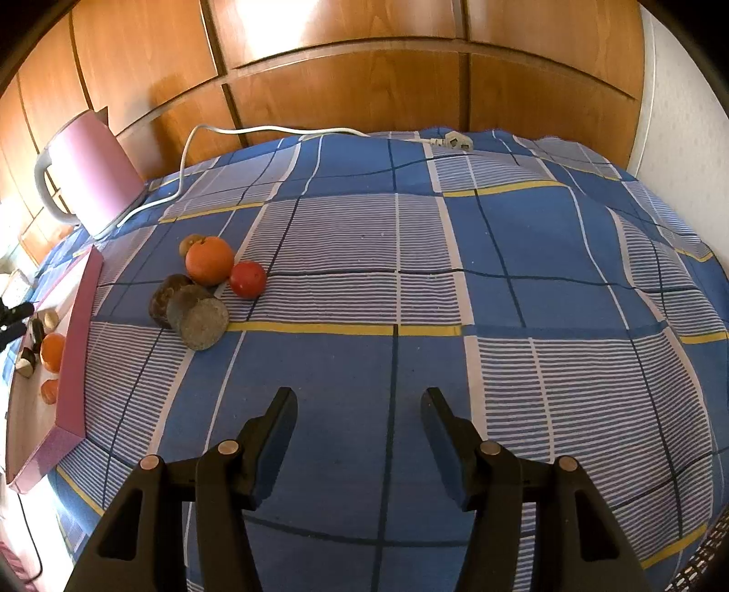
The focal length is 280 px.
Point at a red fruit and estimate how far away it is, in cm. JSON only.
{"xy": [247, 279], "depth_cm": 17.1}
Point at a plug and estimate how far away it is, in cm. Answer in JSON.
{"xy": [456, 141], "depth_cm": 27.8}
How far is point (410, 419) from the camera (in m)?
0.122
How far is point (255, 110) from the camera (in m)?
0.361
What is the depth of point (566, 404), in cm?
11.2
